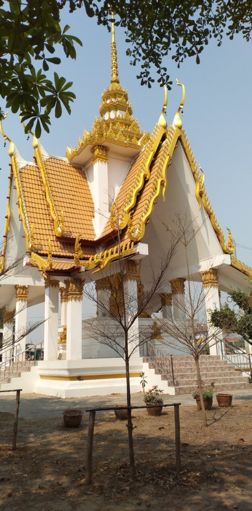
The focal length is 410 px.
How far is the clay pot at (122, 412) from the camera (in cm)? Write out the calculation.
Opposite edges: (121, 404), (121, 420)
True size ~ 30.6 cm
Apparent size = 420 - 404 = 16 px
Depth = focal length * true size / apparent size = 410 * 30.6 / 16 = 784.1 cm
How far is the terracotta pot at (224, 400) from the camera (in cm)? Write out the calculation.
Opposite edges: (216, 398), (232, 398)
True size ~ 35.0 cm
Apparent size = 232 - 216 = 16 px
Depth = focal length * true size / apparent size = 410 * 35.0 / 16 = 896.9 cm
